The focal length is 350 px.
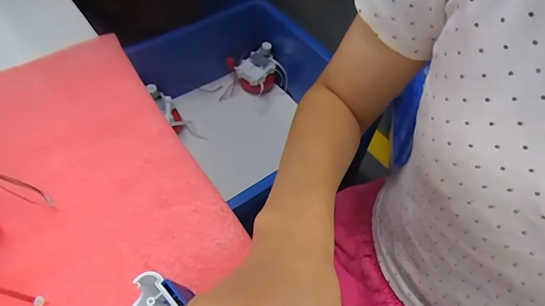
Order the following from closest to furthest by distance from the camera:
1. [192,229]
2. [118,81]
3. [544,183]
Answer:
[544,183]
[192,229]
[118,81]

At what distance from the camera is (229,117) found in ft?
2.686

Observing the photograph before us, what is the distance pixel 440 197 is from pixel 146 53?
637 millimetres

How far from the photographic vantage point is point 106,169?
1.056ft

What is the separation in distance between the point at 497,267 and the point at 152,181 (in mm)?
271

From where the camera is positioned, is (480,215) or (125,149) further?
(125,149)

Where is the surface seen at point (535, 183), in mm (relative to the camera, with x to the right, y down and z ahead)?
(138, 16, 176)

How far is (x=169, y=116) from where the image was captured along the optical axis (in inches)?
29.14

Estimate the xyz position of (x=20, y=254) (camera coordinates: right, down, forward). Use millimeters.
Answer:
(-194, 78, 273)

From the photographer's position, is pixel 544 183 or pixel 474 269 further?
pixel 474 269

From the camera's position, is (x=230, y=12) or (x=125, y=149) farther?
(x=230, y=12)

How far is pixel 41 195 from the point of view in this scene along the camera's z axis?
0.285 metres

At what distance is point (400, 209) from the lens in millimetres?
306

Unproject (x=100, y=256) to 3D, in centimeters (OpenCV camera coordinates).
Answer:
(-13.3, 8.1, 27.2)

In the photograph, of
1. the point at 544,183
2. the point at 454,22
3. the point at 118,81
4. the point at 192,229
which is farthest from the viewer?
the point at 118,81

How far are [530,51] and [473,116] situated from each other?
4.1 cm

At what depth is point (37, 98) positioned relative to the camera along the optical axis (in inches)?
14.47

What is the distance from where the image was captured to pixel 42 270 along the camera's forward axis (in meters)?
0.263

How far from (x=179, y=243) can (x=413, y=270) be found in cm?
20.2

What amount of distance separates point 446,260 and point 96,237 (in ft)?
0.901

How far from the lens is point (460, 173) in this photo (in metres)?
0.205

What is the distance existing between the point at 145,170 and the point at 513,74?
28.3 cm

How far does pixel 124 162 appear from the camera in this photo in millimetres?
326
